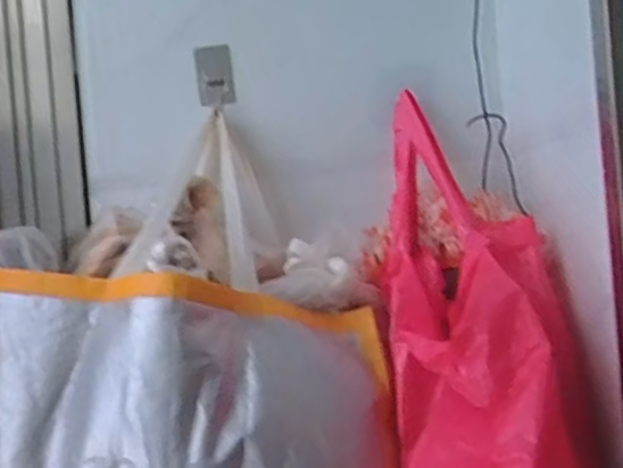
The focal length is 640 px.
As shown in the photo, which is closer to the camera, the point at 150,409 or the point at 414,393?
the point at 150,409

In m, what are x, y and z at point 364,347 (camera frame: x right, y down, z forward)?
(0.037, 0.079, 0.447)

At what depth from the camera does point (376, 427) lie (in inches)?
16.37

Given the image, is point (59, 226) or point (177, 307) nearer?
point (177, 307)

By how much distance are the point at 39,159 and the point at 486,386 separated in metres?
0.40

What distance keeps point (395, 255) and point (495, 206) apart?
0.09 metres

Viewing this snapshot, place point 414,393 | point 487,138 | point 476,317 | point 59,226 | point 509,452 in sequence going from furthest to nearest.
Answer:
point 59,226 > point 487,138 > point 414,393 > point 476,317 > point 509,452

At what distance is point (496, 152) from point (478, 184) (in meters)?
0.03

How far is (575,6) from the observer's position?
1.200ft

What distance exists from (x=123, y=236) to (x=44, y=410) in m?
0.13

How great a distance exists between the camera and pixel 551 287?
1.388 ft

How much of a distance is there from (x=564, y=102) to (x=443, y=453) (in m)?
0.23

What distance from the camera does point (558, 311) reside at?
0.41 meters

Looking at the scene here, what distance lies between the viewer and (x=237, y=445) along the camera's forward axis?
37.9cm

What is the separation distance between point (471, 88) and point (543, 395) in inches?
8.81

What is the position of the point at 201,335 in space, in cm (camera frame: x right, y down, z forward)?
(-6.7, 6.2, 39.2)

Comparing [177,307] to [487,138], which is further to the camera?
[487,138]

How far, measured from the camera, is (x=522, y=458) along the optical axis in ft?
1.10

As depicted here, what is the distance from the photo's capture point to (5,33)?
0.52 metres

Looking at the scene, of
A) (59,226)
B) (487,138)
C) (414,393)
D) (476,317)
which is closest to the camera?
(476,317)

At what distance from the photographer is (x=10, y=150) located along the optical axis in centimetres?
53.1

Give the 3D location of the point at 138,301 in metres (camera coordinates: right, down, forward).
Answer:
(-0.106, 0.041, 0.391)

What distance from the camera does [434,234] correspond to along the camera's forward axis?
0.48 metres
